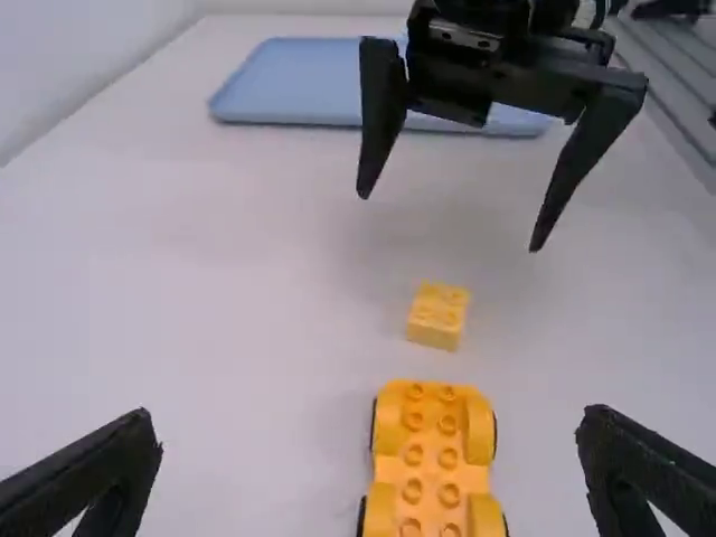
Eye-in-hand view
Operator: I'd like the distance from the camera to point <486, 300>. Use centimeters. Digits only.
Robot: 29.9
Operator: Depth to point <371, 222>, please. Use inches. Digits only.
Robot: 14.1
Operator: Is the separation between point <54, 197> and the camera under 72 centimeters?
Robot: yep
